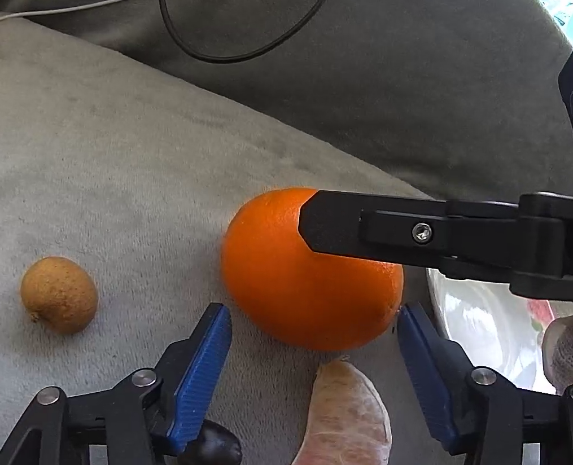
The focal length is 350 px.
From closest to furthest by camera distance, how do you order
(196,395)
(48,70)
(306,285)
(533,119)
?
(196,395), (306,285), (48,70), (533,119)

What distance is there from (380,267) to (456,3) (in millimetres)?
190

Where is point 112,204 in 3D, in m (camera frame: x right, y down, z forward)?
(-0.080, -0.012, 0.145)

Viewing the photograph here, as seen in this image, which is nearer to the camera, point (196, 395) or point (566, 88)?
point (196, 395)

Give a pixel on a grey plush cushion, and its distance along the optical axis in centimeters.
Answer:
[41,161], 13.4 centimeters

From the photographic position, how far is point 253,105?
0.823 feet

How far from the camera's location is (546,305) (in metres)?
0.242

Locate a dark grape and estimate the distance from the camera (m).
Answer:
(210, 451), 0.101 m

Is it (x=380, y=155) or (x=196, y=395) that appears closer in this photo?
(x=196, y=395)

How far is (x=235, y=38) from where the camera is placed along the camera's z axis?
20.9 centimetres

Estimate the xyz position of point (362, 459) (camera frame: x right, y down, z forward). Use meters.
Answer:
(0.028, 0.090, 0.114)

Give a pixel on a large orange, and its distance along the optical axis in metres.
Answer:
[301,273], 0.113 metres

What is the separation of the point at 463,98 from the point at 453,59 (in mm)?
38

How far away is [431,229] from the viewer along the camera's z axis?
0.257 ft

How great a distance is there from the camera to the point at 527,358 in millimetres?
217

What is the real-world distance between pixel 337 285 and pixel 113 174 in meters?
0.117

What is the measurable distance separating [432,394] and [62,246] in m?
0.142

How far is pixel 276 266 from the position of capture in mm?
114

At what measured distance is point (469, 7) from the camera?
0.174 metres

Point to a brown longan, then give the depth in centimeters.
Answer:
(59, 294), 9.6 centimeters

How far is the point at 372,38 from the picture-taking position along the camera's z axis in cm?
20.4

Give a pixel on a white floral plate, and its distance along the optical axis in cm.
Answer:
[481, 330], 22.1 cm
